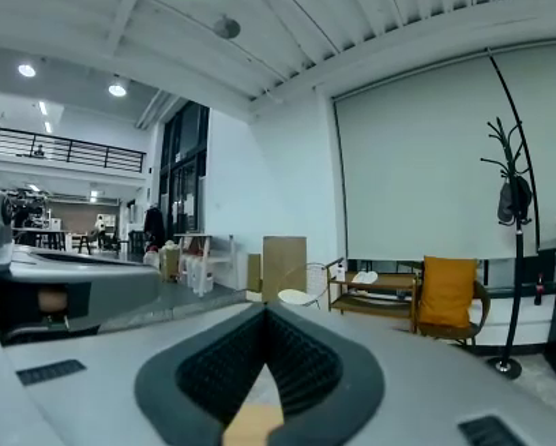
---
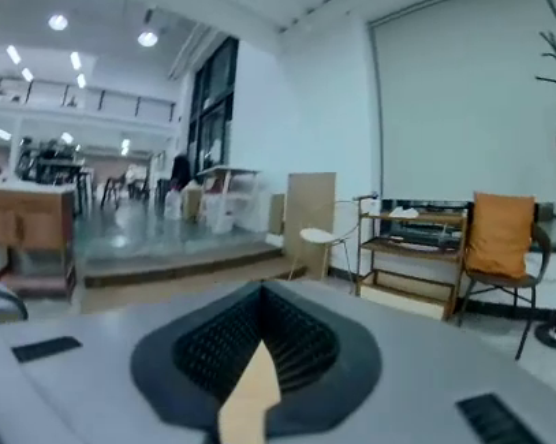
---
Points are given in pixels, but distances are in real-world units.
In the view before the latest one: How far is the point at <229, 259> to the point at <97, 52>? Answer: Approximately 2.69 meters
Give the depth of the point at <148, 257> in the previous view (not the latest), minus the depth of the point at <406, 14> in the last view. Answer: 1.79 meters
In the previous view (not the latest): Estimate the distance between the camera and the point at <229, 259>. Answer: Approximately 2.59 meters
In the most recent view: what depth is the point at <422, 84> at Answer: Approximately 1.31 meters
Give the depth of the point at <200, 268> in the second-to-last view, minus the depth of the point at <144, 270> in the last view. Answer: 1.02 meters
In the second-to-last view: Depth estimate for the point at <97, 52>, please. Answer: Approximately 1.08 meters
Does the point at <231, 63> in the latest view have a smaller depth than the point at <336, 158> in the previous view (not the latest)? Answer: No
